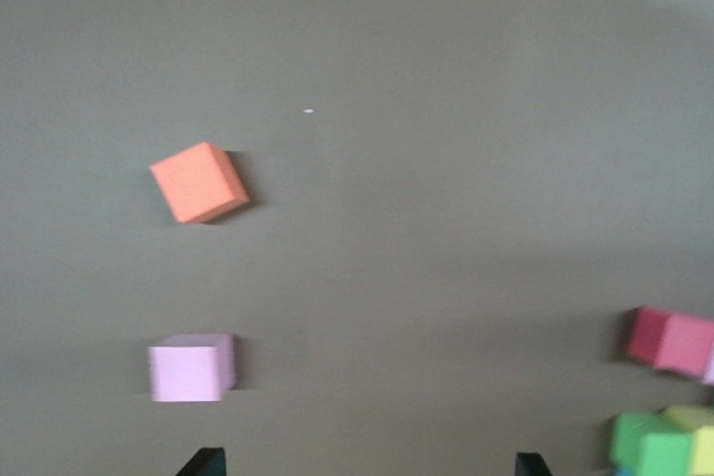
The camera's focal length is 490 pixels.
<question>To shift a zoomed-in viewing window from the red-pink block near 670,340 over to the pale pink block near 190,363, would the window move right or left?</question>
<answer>Left.</answer>
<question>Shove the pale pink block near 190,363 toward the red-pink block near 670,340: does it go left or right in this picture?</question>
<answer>Right.</answer>
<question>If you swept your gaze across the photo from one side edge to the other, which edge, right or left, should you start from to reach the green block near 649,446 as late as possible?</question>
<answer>Left.</answer>
